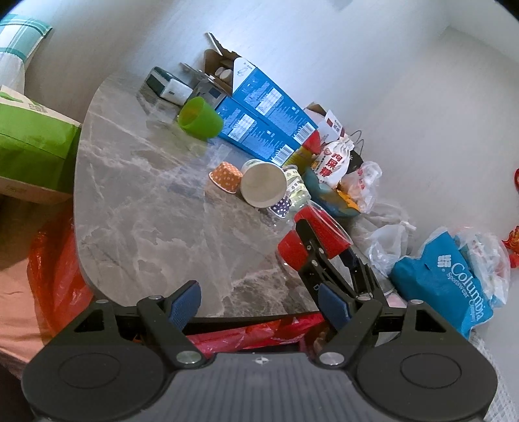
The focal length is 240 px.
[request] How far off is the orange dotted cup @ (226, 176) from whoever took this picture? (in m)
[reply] 0.337 m
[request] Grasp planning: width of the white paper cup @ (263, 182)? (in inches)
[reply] 2.8 in
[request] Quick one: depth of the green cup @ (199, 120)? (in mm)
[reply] 441 mm
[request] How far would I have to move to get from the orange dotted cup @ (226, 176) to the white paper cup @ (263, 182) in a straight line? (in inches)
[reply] 2.3 in
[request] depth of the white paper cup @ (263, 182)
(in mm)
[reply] 359 mm
